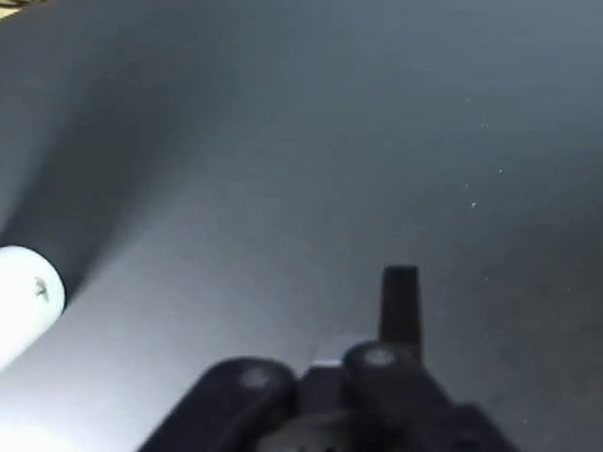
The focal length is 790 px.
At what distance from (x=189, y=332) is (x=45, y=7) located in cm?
24.6

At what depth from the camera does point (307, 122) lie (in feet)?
1.711

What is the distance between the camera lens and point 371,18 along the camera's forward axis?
0.488 m

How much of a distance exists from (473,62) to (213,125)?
0.588 ft

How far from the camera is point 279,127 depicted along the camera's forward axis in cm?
52.9

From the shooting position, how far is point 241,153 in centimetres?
54.3

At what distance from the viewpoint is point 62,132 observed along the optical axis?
1.902ft

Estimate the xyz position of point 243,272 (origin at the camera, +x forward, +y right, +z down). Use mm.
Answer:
(572, -40, 33)

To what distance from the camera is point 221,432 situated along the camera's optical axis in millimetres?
106

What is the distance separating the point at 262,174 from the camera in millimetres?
543

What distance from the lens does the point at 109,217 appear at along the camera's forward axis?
0.590 metres

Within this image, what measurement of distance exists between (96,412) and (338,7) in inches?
14.70

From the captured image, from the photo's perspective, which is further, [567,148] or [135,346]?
[135,346]

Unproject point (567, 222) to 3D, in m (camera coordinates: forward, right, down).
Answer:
(0.491, 0.171, -0.002)

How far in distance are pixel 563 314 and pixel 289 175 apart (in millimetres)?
206

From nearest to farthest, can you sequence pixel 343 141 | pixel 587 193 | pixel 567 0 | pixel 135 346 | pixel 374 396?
pixel 374 396 → pixel 567 0 → pixel 587 193 → pixel 343 141 → pixel 135 346

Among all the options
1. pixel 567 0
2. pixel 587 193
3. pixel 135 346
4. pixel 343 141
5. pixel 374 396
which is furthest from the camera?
pixel 135 346

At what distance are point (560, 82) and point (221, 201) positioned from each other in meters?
0.241

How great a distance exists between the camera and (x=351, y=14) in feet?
1.614

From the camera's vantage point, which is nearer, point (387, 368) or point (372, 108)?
point (387, 368)

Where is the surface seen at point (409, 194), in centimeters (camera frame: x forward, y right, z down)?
(51.6, 7.1, -2.1)

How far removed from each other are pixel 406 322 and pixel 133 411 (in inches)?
21.18

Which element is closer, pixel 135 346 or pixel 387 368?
pixel 387 368
